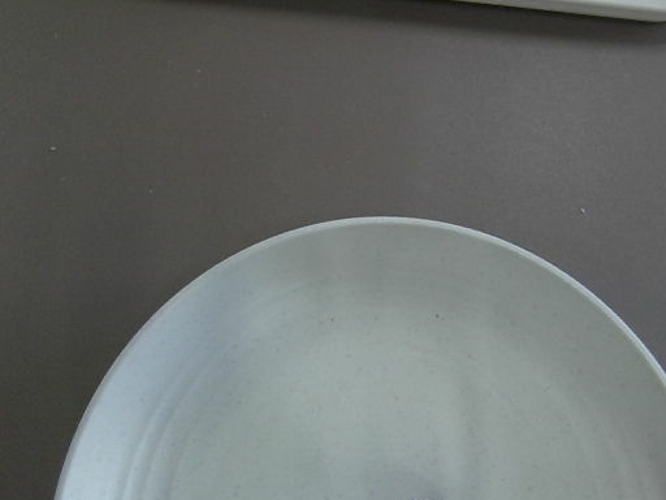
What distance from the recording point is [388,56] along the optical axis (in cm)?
27.9

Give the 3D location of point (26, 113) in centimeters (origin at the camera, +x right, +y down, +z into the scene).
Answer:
(-13.3, -5.9, 27.2)

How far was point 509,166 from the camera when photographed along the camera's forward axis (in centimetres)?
25.4

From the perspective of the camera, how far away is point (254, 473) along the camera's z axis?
0.671 ft

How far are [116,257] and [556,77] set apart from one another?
0.205 m

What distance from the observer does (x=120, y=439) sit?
195 mm

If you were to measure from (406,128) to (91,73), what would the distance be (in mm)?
144

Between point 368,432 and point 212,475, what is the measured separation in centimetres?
5.4

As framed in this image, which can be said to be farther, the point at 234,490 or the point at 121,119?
the point at 121,119

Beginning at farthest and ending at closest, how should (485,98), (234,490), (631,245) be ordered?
(485,98), (631,245), (234,490)

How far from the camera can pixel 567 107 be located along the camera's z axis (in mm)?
265

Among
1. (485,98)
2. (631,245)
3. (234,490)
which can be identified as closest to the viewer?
(234,490)

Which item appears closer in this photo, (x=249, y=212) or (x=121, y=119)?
(x=249, y=212)

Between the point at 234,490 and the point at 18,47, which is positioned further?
the point at 18,47

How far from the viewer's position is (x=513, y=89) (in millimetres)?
270

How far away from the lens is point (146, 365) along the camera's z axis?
0.200 metres

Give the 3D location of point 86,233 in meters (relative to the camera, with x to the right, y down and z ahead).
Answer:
(-0.098, -0.006, 0.248)

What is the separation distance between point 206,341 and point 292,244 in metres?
0.045

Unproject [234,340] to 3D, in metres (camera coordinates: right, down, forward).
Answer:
(-0.034, 0.032, 0.214)

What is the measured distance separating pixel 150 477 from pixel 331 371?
0.225ft

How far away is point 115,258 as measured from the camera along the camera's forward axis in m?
0.243

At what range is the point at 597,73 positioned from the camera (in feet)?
0.891

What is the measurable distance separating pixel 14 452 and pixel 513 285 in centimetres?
18.4
